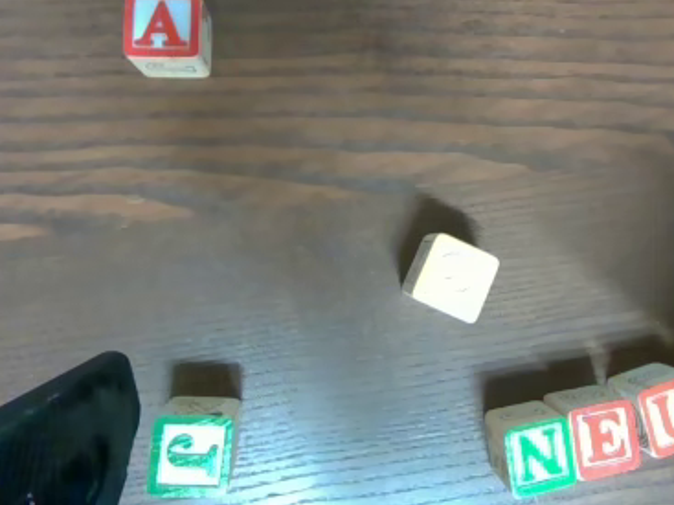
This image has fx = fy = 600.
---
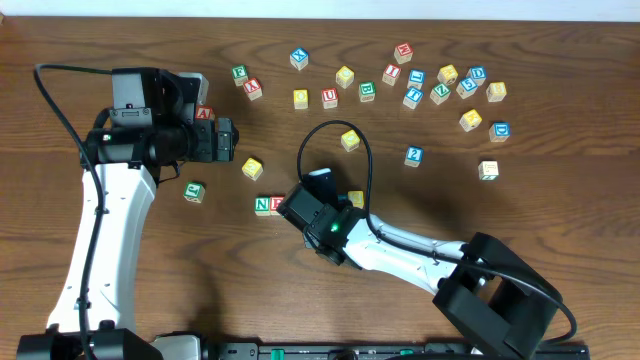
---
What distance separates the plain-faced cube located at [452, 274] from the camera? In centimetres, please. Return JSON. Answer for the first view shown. {"value_cm": 25.6}
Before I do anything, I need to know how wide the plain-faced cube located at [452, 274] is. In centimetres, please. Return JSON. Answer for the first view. {"value_cm": 3.6}
